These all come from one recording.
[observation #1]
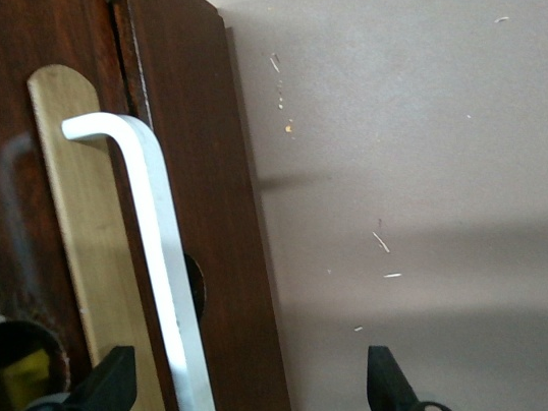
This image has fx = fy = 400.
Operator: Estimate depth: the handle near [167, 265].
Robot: 136 millimetres.
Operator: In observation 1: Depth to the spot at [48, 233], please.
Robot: 133 millimetres.
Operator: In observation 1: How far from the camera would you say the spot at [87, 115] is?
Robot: 138 millimetres.
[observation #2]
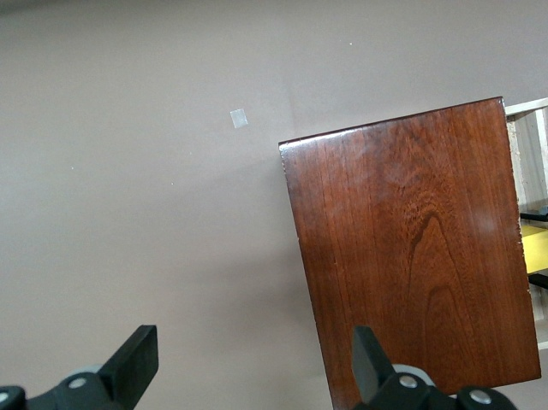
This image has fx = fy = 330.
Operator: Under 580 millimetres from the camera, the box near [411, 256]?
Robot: Yep.
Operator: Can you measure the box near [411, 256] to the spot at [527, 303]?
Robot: 151 millimetres.
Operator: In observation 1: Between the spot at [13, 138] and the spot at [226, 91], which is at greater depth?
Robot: The spot at [226, 91].
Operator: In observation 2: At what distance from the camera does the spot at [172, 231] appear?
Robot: 599 millimetres.
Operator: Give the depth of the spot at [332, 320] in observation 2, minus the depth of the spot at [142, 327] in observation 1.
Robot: 239 millimetres.
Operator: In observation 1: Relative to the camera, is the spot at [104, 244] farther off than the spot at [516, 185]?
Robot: Nope.
